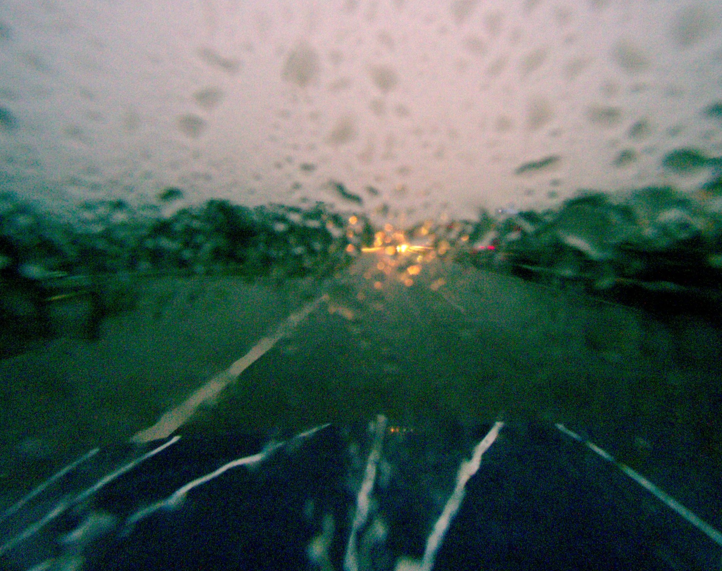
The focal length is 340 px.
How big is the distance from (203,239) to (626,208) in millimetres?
76226

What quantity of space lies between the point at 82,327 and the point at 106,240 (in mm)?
7238

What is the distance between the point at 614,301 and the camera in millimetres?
8718

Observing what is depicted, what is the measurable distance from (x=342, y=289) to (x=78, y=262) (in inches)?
3710

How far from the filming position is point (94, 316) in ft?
37.3

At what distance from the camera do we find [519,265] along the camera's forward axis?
1586 cm

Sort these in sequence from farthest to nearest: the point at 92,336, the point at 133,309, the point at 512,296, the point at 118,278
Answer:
the point at 118,278, the point at 133,309, the point at 512,296, the point at 92,336

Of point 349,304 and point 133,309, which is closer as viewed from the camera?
point 349,304

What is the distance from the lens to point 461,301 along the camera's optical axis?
1000 centimetres

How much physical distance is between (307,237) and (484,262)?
56.6 meters

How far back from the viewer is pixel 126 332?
8.66m

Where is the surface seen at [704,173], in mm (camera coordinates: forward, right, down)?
(34826, 38508, -12402)

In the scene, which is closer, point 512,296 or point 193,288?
point 512,296

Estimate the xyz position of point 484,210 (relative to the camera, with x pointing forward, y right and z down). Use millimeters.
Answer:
(3512, 1322, -796)

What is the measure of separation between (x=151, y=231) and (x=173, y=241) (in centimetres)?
460

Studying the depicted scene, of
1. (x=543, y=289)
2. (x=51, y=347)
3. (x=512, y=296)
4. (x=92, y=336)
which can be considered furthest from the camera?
(x=543, y=289)

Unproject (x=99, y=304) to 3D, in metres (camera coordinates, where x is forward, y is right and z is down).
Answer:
(15.76, -11.11, 0.72)

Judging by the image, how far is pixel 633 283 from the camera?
327 inches

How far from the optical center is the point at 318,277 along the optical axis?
60.0ft

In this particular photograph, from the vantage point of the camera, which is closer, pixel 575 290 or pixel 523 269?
pixel 575 290

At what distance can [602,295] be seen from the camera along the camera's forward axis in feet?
30.6

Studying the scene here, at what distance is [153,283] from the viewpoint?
2394 centimetres

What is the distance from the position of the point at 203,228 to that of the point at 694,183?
82.8 meters
